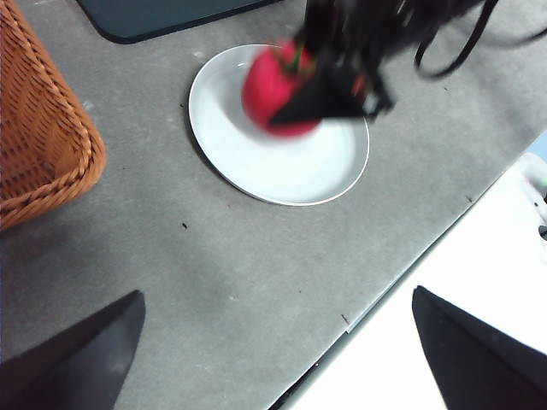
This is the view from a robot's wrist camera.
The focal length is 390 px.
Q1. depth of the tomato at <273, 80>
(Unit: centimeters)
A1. 32.3 cm

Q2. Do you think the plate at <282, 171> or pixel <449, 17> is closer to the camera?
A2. pixel <449, 17>

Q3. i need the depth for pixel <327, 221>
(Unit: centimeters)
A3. 37.5 cm

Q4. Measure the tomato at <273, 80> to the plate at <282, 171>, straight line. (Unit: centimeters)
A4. 8.9 cm

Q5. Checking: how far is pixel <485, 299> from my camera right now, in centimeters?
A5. 40.4 cm

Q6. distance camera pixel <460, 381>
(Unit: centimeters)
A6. 9.5 cm

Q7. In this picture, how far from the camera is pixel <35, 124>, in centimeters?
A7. 28.9 cm

